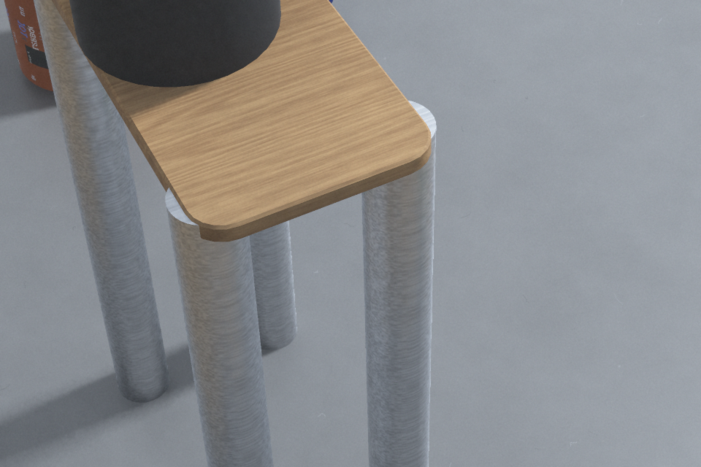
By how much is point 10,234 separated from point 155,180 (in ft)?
0.287

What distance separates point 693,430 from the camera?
30.42 inches

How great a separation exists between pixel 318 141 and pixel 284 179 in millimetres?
21

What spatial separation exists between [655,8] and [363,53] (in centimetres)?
47.5

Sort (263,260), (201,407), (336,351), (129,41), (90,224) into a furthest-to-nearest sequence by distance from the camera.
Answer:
1. (336,351)
2. (263,260)
3. (90,224)
4. (201,407)
5. (129,41)

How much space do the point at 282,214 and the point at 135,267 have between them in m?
0.221

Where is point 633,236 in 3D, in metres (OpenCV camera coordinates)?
(0.155, 0.001, 0.862)

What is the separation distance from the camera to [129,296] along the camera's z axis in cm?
73.3

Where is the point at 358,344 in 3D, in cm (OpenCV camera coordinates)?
(0.4, 5.7, 81.5)

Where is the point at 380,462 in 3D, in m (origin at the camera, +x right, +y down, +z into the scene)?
(0.013, 0.098, 0.672)

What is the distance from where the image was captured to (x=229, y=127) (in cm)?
54.0

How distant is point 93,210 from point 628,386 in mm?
287

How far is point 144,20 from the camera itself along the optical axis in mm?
533

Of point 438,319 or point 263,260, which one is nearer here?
point 263,260

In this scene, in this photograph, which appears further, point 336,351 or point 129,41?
point 336,351

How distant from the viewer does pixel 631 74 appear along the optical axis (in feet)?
3.121

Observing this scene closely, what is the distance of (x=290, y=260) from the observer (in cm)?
77.6

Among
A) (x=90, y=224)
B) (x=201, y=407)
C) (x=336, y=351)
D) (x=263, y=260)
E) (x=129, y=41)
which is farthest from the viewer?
(x=336, y=351)

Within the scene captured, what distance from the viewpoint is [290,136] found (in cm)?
53.6

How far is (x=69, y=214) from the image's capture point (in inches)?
34.75

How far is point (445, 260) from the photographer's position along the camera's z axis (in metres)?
0.853

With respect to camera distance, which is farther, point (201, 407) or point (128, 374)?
point (128, 374)

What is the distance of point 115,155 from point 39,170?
0.824 feet
